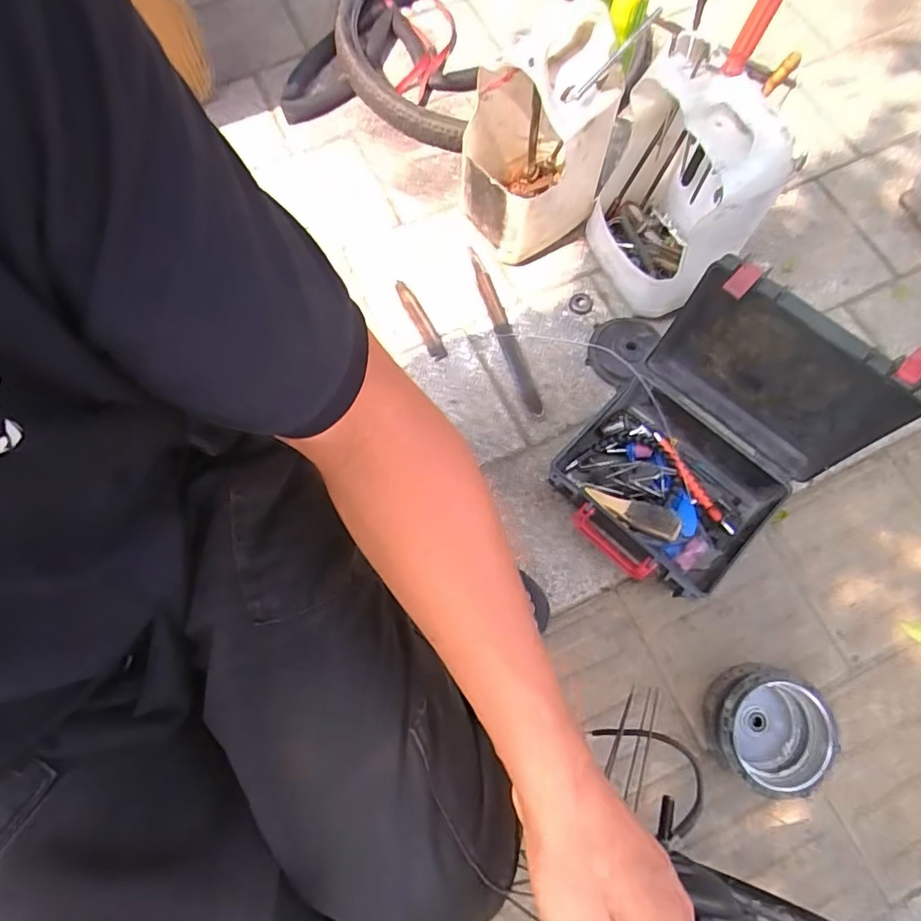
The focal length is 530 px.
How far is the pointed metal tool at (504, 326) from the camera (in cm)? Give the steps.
Edge pixels: (471, 249), (538, 417)
Real span parallel to the image plane ≈ 31.6 cm
Span in the image = √((538 − 471)² + (417 − 249)²) = 181 px
Depth = focal length × real span / span in the image = 530 × 31.6 / 181 = 92.5 cm
